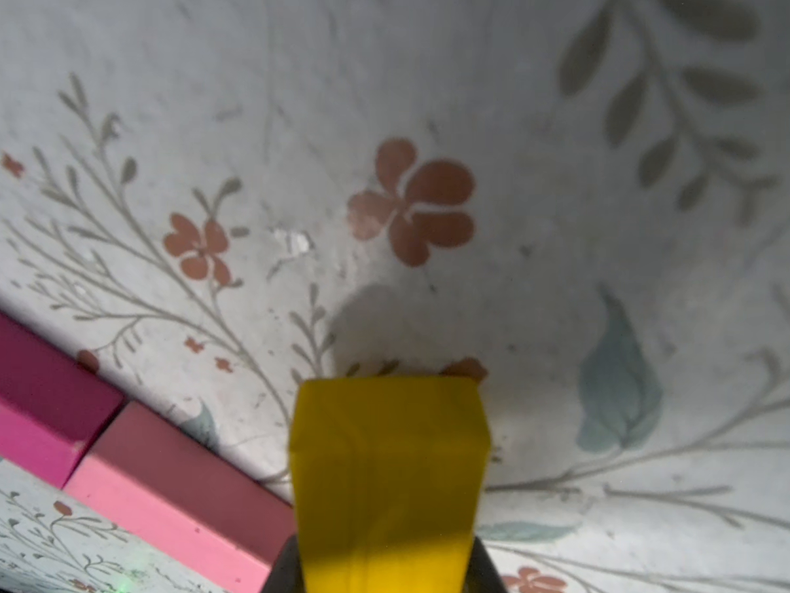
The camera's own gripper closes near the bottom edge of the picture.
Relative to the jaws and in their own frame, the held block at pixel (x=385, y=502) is 1 mm to the left, 33 mm up and 15 mm back.
